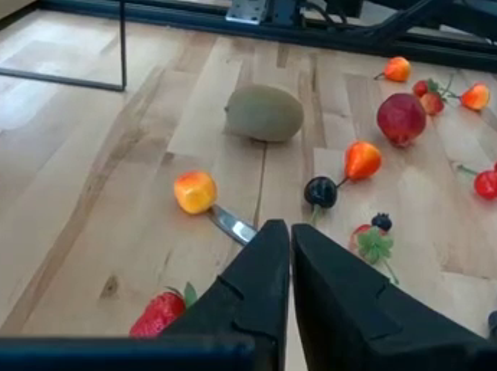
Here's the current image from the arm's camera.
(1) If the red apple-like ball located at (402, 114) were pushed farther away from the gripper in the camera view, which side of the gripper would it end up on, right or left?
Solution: right
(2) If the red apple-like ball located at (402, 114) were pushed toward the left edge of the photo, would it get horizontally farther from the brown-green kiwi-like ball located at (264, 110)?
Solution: no
